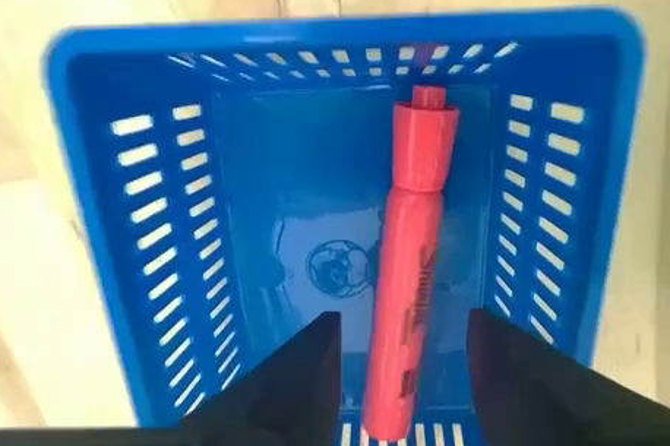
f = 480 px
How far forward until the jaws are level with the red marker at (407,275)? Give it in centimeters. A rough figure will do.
3 cm

